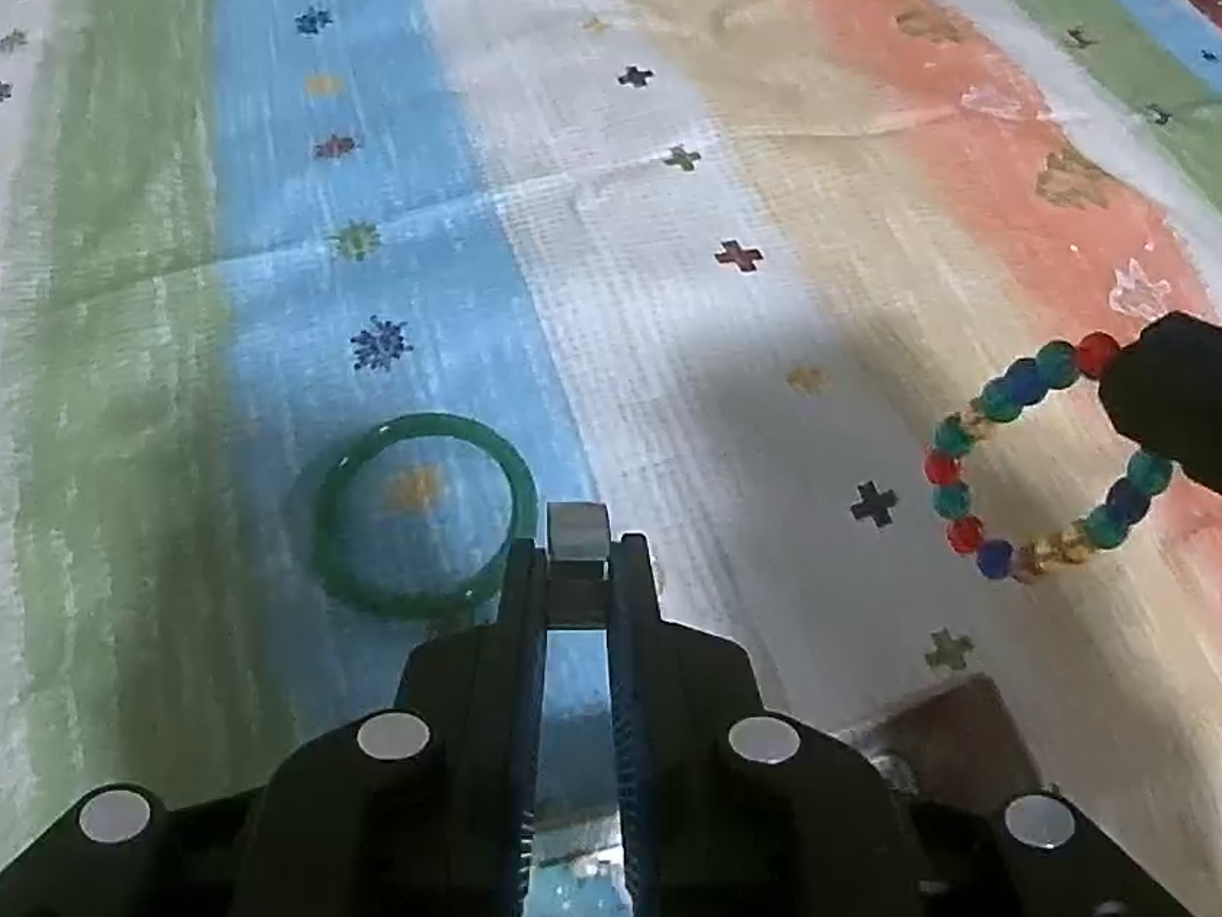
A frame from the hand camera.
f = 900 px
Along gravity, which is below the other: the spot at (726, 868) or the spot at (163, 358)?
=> spot at (163, 358)
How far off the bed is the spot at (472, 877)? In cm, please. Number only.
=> 17.9
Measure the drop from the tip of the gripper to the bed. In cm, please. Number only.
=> 13.2
